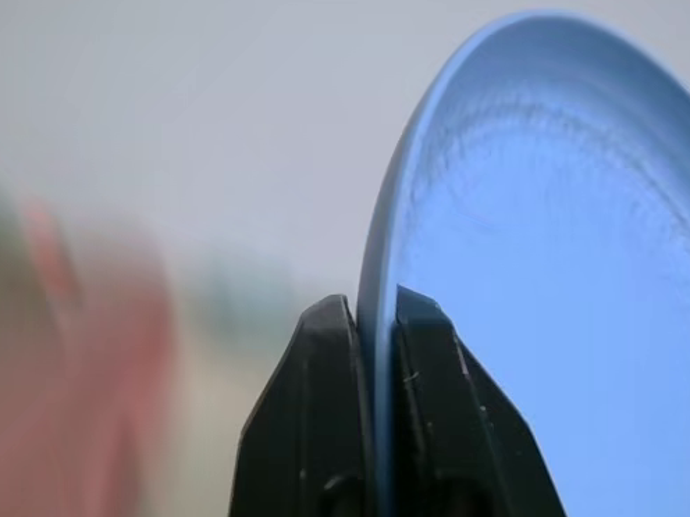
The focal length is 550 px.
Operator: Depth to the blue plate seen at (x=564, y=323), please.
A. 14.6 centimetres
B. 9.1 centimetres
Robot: A
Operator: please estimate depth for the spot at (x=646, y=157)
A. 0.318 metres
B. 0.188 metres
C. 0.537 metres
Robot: B
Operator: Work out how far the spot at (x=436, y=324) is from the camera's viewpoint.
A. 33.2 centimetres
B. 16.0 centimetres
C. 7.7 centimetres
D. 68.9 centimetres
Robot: C
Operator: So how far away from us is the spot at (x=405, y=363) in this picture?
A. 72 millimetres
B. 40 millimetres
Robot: A
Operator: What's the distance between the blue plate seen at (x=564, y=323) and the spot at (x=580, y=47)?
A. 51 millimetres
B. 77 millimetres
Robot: B
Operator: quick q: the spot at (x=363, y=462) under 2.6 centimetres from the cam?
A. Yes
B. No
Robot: B
